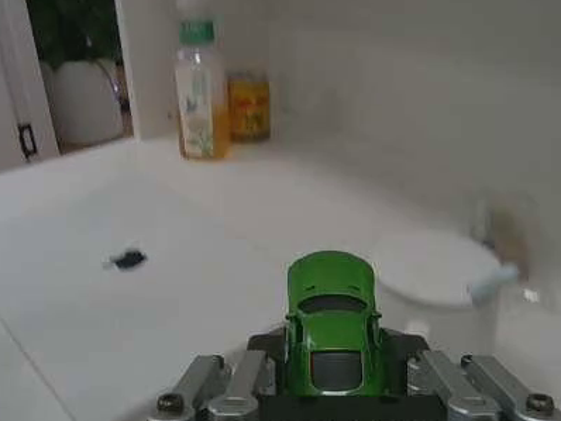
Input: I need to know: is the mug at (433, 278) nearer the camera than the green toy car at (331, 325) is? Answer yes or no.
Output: No
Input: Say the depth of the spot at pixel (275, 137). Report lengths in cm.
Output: I'd say 80.1 cm.
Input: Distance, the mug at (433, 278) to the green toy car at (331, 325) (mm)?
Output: Somewhere around 157 mm.
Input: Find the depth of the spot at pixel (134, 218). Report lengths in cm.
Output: About 57.1 cm.
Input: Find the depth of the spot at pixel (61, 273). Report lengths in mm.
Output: I'd estimate 486 mm.
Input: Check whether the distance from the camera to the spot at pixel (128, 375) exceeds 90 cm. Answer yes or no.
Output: No
